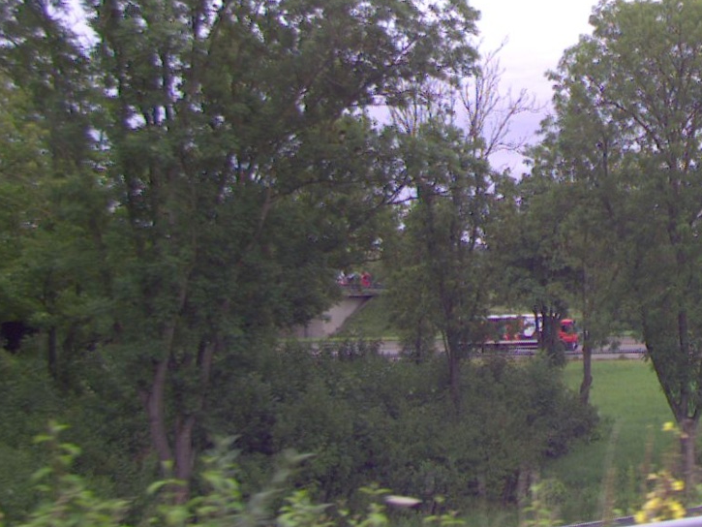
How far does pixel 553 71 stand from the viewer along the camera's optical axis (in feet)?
87.9

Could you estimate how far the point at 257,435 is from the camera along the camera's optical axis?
30110 mm

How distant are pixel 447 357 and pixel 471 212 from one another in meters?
5.05

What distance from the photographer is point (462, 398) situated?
101 feet

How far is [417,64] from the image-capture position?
22741 mm

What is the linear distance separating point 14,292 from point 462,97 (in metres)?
15.5

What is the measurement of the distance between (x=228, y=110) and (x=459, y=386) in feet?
42.0

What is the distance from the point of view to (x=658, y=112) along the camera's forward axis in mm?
29269

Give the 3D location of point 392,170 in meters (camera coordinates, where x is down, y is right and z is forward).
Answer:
(-2.64, 1.26, 28.56)

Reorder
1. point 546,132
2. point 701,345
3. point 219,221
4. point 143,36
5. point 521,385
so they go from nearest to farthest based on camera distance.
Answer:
point 143,36
point 219,221
point 701,345
point 546,132
point 521,385

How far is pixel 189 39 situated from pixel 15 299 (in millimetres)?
16566

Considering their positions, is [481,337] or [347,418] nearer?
[347,418]

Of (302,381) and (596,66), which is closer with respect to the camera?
(596,66)

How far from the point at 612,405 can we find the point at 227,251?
28.9m

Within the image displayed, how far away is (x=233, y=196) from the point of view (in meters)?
24.5

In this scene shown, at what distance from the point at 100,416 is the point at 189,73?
12.1 metres

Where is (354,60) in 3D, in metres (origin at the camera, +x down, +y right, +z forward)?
(-4.60, 0.14, 23.12)

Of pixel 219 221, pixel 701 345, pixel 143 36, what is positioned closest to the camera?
pixel 143 36

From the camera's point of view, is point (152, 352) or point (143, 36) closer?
point (143, 36)

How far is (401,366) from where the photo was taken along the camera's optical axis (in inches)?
1482

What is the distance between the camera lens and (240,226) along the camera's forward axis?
24579 millimetres

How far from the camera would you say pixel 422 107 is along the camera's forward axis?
3125 cm

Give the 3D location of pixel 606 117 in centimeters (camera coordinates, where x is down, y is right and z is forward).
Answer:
(-474, 853, 3125)
